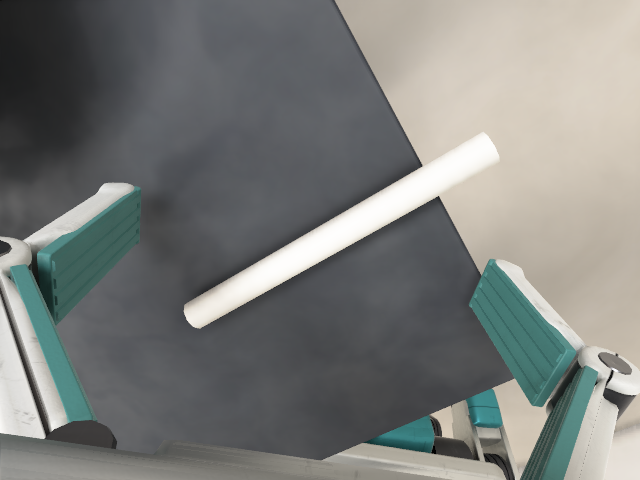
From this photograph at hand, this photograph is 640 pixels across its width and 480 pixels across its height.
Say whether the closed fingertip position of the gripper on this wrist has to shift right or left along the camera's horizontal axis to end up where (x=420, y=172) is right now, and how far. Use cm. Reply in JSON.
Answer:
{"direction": "right", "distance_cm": 4.1}

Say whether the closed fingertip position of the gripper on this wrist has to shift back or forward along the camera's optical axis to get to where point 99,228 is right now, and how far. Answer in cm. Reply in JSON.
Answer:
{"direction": "back", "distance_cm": 4.2}

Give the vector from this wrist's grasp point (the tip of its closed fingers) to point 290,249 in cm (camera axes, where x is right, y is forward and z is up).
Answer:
(-1.1, 0.4, 0.0)

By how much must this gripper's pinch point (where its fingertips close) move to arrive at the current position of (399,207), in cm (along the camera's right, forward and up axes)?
(3.3, -0.8, 1.7)

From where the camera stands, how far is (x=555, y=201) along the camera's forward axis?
97.6 centimetres

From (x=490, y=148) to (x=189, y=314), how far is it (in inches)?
5.75

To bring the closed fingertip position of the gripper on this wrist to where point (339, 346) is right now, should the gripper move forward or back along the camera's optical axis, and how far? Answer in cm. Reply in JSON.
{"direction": "forward", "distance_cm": 4.0}

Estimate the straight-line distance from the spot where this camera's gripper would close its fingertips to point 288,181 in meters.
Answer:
0.031

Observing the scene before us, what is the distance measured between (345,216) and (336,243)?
0.012 m

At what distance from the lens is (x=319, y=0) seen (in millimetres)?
145

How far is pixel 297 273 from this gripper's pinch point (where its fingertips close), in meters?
0.016

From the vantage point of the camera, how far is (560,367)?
12.5cm

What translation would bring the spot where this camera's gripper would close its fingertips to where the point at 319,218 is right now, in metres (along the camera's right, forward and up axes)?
(0.001, 0.009, 0.013)

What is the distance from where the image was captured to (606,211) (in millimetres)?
987

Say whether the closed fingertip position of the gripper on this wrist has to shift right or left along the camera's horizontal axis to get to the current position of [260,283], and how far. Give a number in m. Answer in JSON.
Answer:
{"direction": "left", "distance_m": 0.025}

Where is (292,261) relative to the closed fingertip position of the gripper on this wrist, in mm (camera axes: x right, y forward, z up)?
(-10, 3, -5)

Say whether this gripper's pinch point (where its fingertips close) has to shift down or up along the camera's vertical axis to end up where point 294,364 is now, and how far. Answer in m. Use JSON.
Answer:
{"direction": "down", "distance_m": 0.063}

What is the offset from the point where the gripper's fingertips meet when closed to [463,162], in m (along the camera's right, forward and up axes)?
(0.056, -0.016, 0.033)

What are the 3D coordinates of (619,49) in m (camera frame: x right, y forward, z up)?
(0.610, 0.833, 0.388)
